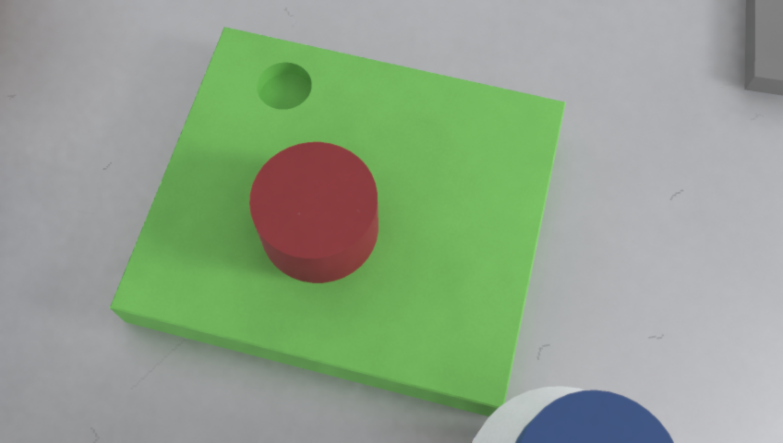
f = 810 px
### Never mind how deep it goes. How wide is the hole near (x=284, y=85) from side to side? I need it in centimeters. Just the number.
1.9

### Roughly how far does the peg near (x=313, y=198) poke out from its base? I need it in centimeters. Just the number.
2.2

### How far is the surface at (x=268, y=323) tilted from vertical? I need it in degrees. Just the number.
90

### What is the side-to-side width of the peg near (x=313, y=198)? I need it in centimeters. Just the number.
3.7

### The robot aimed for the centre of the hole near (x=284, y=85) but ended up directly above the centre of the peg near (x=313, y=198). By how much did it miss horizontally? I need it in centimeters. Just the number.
5.4

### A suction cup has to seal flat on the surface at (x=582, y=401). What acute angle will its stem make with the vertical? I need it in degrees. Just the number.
0

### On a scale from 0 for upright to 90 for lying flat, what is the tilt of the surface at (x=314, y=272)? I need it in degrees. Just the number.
0

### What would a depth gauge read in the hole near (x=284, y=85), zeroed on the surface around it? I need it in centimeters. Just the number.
0.7

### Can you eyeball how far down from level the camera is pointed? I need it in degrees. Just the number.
67

